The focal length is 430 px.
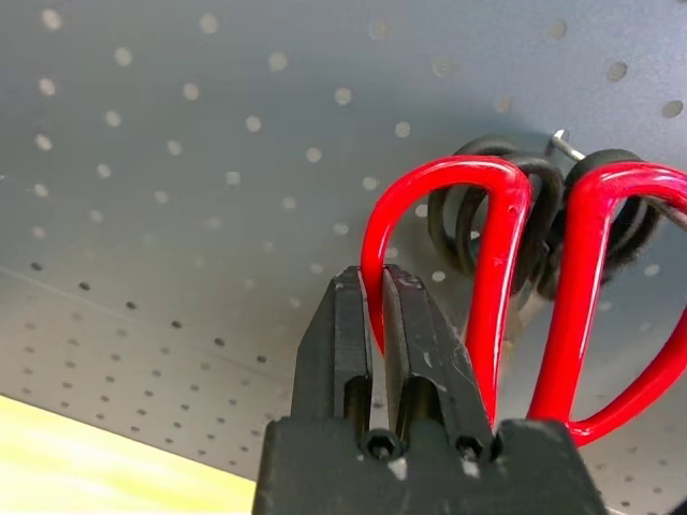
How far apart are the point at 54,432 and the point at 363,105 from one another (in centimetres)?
29.0

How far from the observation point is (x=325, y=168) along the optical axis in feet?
0.531

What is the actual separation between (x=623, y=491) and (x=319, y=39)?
0.330 m

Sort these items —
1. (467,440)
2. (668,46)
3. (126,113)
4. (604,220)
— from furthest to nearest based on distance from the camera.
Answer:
1. (126,113)
2. (668,46)
3. (604,220)
4. (467,440)

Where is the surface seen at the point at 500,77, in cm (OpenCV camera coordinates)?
(5.2, -5.9, 13.8)

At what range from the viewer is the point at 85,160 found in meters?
0.168

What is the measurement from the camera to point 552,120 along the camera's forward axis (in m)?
0.144

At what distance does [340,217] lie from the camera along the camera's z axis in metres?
0.174

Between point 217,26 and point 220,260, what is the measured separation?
0.096 meters

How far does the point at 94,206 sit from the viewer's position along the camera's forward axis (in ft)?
0.593

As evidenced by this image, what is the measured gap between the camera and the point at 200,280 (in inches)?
7.88

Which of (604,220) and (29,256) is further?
(29,256)

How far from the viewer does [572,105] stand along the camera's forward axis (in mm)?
141

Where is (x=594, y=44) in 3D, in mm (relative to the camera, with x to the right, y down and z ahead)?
(79, -66, 130)

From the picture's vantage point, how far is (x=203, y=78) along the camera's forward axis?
14.6cm

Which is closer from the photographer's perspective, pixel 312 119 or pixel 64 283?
pixel 312 119

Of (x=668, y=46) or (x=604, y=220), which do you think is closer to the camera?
(x=604, y=220)

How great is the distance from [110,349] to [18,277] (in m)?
0.058

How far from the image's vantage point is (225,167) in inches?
6.50

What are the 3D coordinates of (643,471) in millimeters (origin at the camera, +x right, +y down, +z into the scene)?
(190, 135, 262)

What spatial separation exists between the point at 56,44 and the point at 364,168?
0.374 ft

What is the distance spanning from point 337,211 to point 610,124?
102 millimetres

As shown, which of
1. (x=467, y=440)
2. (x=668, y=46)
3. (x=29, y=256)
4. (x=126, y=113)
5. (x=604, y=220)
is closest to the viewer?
(x=467, y=440)
